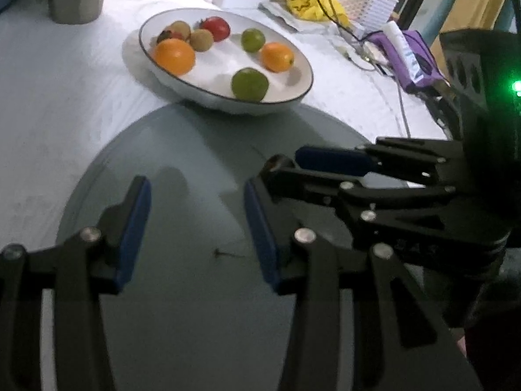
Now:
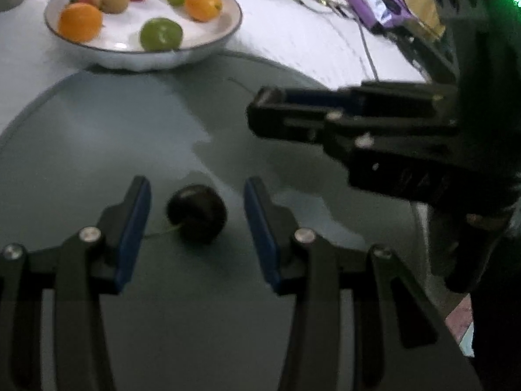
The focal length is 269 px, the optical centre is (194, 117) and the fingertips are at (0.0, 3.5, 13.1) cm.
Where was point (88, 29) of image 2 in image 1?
[184, 65]
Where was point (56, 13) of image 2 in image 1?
[148, 42]
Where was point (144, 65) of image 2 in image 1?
[237, 111]
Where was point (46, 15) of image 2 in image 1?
[141, 42]
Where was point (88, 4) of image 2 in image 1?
[182, 40]
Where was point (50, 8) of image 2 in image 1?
[142, 35]
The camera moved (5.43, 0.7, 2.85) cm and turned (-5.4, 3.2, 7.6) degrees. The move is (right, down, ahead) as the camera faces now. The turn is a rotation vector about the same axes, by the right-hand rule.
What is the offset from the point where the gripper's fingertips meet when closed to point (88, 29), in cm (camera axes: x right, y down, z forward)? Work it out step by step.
In image 1: (184, 65)
Lens distortion: too large to triangulate
Depth ≈ 19.2 cm
Right of the camera ≈ -8.3 cm
Down from the camera ≈ -7.0 cm
From the fingertips = (right, down, depth) - fingertips = (-8.3, -7.0, 19.2) - (0.0, 3.5, 13.1) = (-8.3, -10.5, 6.1) cm
Between the fingers? no
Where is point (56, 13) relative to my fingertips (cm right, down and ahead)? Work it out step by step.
In image 1: (148, 42)
Lens distortion: too large to triangulate
Depth ≈ 20.0 cm
Right of the camera ≈ -12.1 cm
Down from the camera ≈ -9.1 cm
From the fingertips = (right, down, depth) - fingertips = (-12.1, -9.1, 20.0) - (0.0, 3.5, 13.1) = (-12.1, -12.6, 6.9) cm
Between the fingers? no
